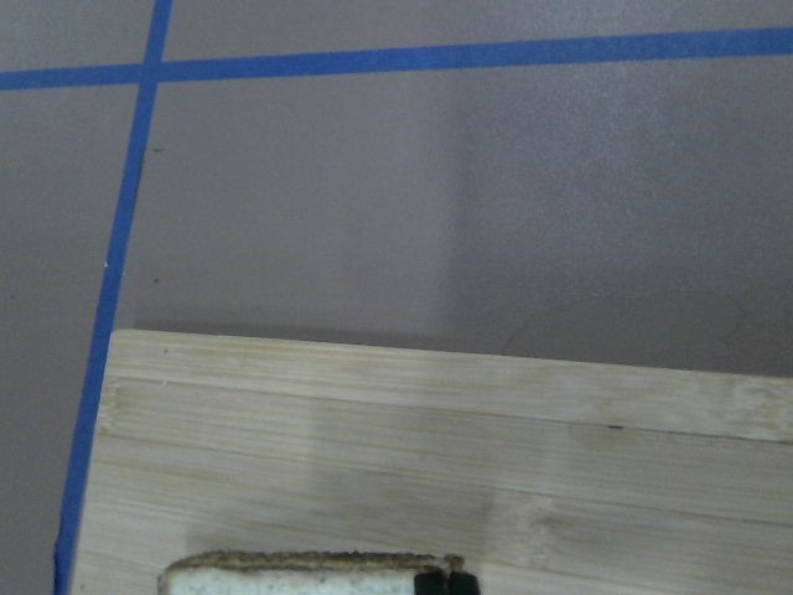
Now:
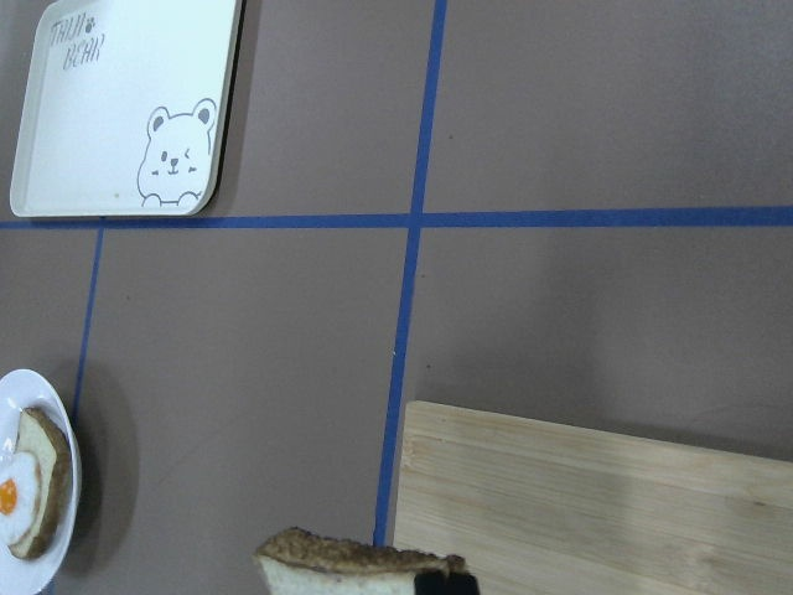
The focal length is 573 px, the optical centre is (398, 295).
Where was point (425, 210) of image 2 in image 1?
[165, 58]
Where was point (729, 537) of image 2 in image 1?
[574, 482]
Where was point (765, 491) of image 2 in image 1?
[622, 407]
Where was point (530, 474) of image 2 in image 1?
[293, 419]
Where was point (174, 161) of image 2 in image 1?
out of view
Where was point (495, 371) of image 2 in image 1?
[252, 278]
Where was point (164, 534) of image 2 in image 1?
out of view
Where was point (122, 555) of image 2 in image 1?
out of view
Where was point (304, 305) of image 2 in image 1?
out of view
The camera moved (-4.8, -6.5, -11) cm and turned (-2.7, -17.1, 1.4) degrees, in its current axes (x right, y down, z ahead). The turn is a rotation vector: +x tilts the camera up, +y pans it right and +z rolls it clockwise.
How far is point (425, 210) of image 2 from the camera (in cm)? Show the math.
Same point in image 1: (165, 58)
Lens distortion: small
Without the rotation = (165, 58) rotated by (2.7, 17.1, -1.4) degrees = (339, 48)
Parallax in y = 48 - 210 = -162 px
Pixels from centre = 48 - 295 = -247 px
Depth = (focal length * move down - pixels from centre * move ahead) / parallax = (573 * (-6.5) - (-247) * (-11)) / (-162) = (-3724.5 - 2717) / (-162) = -6441.5 / (-162) = 39.8 cm
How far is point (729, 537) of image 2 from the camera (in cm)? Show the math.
Same point in image 1: (574, 482)
Lens distortion: small
Without the rotation = (574, 482) rotated by (2.7, 17.1, -1.4) degrees = (787, 472)
Parallax in y = 472 - 537 = -65 px
Pixels from centre = 472 - 295 = 177 px
Depth = (focal length * move down - pixels from centre * move ahead) / parallax = (573 * (-6.5) - 177 * (-11)) / (-65) = (-3724.5 - (-1947)) / (-65) = -1777.5 / (-65) = 27.3 cm
